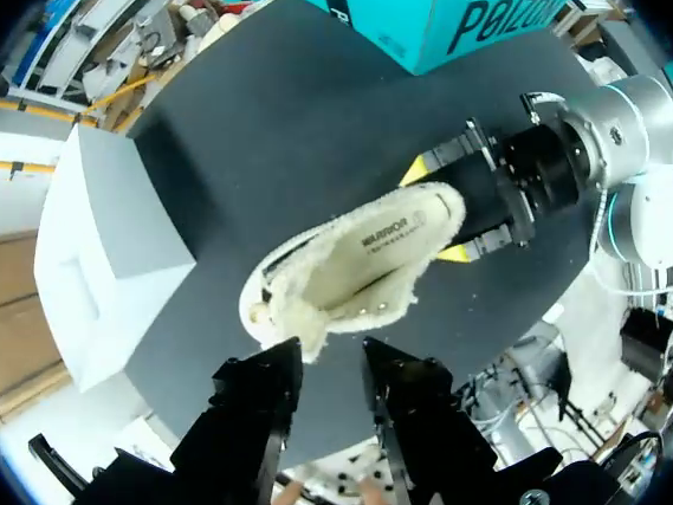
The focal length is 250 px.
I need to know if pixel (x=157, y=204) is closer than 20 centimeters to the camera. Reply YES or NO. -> NO.
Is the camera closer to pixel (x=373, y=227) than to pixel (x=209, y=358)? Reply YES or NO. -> YES.
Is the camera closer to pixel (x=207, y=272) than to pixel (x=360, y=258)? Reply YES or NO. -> NO.
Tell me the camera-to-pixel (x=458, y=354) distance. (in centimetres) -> 28.0 centimeters.
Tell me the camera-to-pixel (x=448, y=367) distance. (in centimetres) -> 28.3 centimeters.
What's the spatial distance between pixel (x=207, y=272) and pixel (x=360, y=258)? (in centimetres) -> 20.8 centimeters.
